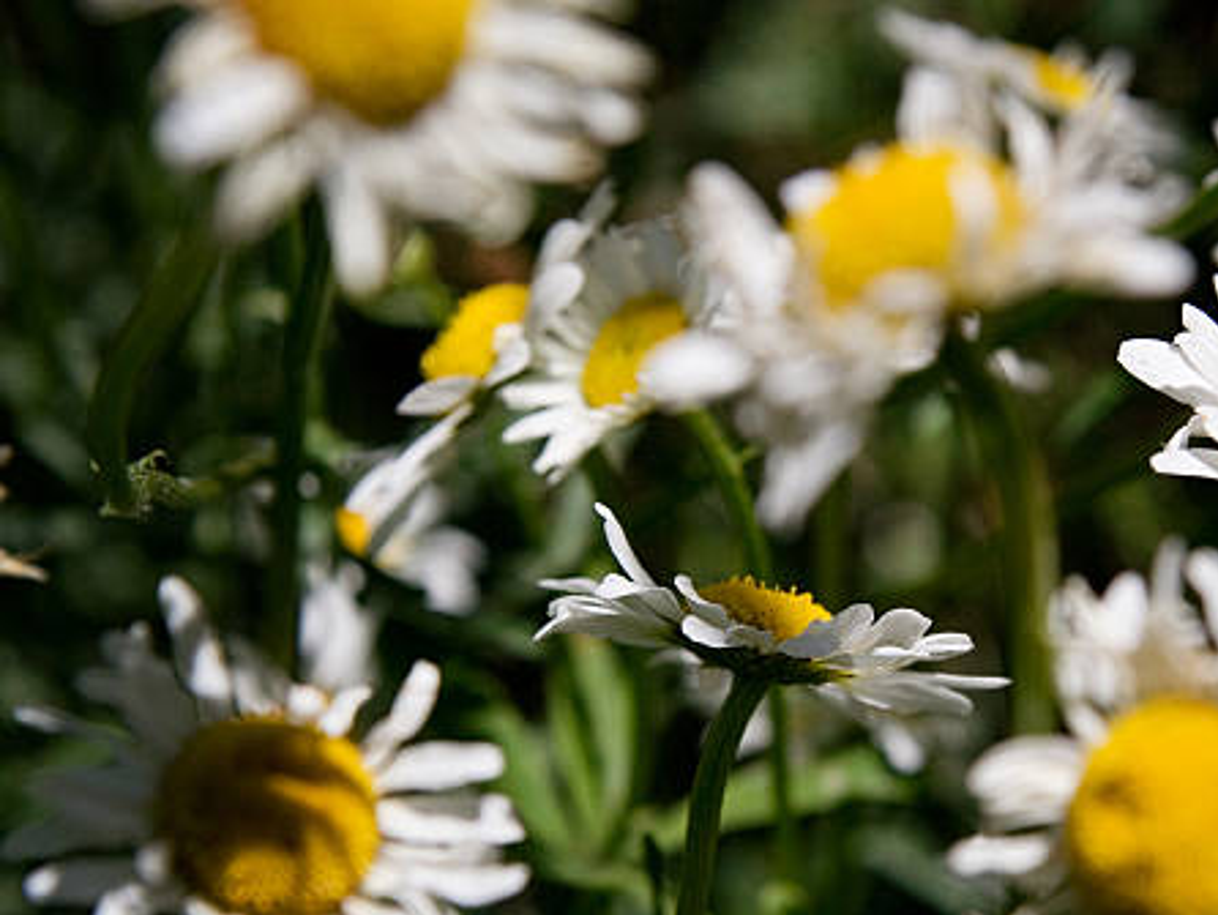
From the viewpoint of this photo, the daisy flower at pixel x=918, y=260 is 19 cm away.
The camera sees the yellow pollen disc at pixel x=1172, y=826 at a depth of 19 cm.
